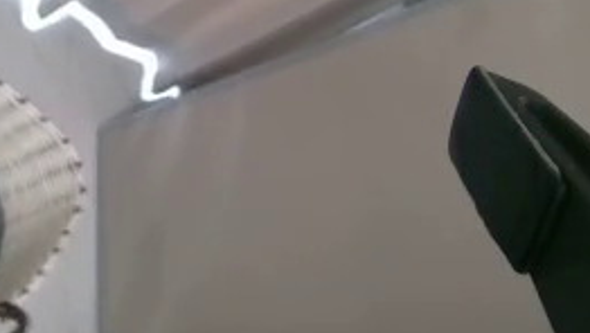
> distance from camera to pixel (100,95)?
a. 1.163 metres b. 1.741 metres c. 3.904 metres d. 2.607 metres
b
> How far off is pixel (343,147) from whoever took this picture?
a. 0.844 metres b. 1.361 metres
b
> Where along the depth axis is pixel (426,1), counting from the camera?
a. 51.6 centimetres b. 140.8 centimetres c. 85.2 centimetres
b
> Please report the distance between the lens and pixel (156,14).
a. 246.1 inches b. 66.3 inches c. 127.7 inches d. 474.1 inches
b
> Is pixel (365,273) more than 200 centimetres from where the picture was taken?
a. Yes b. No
b
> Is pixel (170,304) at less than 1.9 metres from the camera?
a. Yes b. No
a
